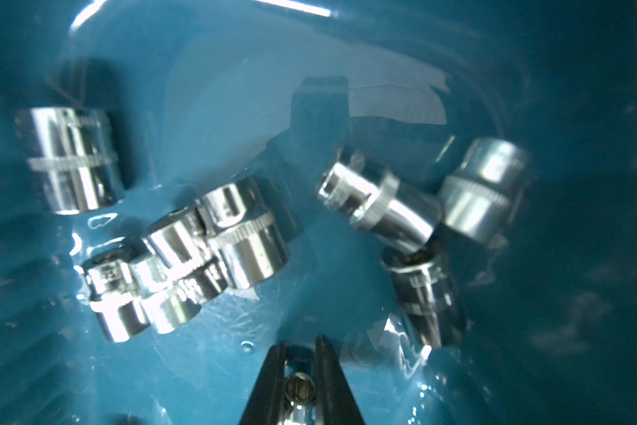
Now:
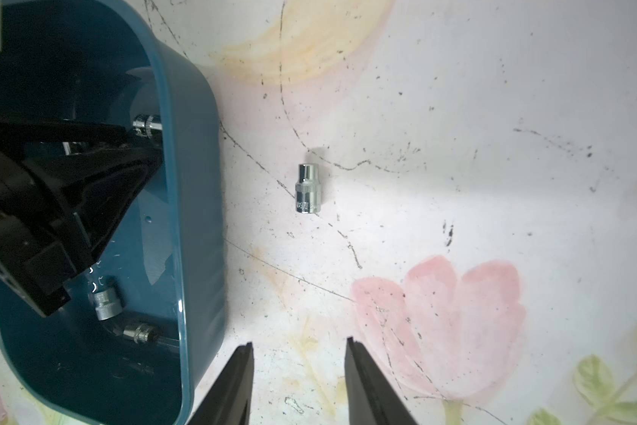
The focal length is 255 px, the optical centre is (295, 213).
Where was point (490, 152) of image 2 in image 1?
out of view
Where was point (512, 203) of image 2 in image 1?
out of view
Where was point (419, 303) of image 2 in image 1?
out of view
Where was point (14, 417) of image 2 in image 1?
out of view
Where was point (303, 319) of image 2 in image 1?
out of view
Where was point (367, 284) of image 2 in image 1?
out of view
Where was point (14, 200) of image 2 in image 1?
moved
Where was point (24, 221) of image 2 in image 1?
moved
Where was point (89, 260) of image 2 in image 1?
moved
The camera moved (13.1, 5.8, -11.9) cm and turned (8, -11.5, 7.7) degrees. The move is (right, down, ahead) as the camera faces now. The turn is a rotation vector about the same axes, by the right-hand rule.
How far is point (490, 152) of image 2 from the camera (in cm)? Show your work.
Match in image 1: out of view, so can't triangulate
Depth: about 14.4 cm
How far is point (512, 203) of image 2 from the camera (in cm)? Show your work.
Match in image 1: out of view, so can't triangulate
Depth: about 14.7 cm
